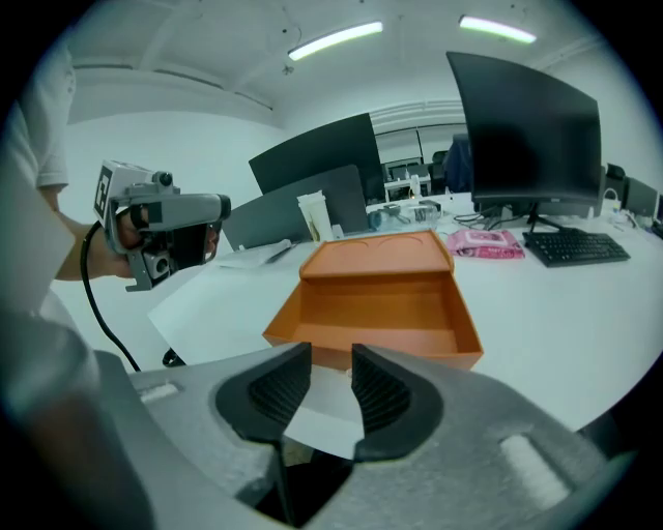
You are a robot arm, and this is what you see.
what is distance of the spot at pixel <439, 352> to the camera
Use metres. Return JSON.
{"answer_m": 0.153}
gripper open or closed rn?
Open, with a gap between the jaws
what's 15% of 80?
15% of 80 is 12.
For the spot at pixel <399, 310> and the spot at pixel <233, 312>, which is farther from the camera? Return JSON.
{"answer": "spot at pixel <233, 312>"}
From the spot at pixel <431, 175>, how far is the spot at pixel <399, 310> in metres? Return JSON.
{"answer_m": 2.626}
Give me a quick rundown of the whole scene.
A gripper with black ridged jaws faces an open, empty orange box on a white desk. Behind it are dark monitors, a black keyboard, a pink packet and some clutter. On the left, someone is holding a grey handheld device with a black cable.
